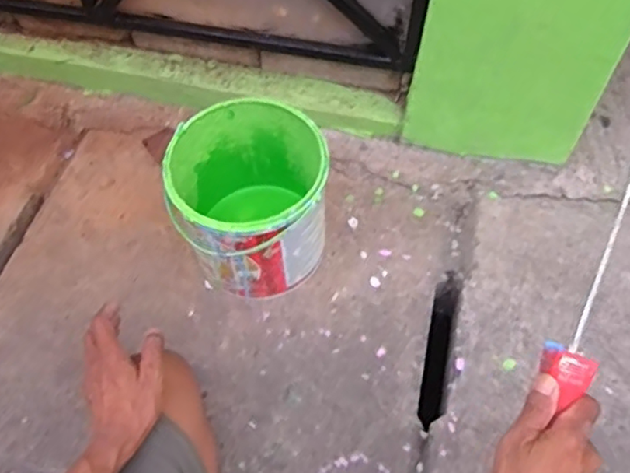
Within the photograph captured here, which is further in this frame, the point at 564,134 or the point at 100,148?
the point at 100,148

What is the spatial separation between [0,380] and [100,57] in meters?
0.512

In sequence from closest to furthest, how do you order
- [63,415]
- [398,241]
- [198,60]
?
[63,415]
[398,241]
[198,60]

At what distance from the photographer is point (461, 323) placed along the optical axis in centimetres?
78.6

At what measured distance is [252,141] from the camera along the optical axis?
799 mm

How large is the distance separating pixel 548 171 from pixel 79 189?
0.686 m

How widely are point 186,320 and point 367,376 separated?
24.2 cm

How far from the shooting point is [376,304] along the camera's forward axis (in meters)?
0.799

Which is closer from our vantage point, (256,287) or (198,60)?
(256,287)

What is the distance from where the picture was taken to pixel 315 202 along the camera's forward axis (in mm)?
660

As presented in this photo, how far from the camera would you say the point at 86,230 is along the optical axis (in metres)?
0.873

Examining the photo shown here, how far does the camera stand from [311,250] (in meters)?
0.744

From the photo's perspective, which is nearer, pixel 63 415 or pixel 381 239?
pixel 63 415

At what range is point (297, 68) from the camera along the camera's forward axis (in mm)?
920

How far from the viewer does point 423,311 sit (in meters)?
0.793

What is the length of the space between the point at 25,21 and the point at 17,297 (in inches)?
18.78

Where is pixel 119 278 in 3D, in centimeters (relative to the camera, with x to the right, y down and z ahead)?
(-26.9, 5.7, 82.8)

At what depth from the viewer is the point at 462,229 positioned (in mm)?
866

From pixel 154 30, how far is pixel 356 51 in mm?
319

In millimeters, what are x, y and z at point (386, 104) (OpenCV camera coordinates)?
(105, -197, 907)

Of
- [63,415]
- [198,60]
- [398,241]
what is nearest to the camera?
[63,415]

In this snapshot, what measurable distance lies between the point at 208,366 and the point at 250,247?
0.183m

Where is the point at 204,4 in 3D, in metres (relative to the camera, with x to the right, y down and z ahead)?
(-0.161, -0.337, 0.859)
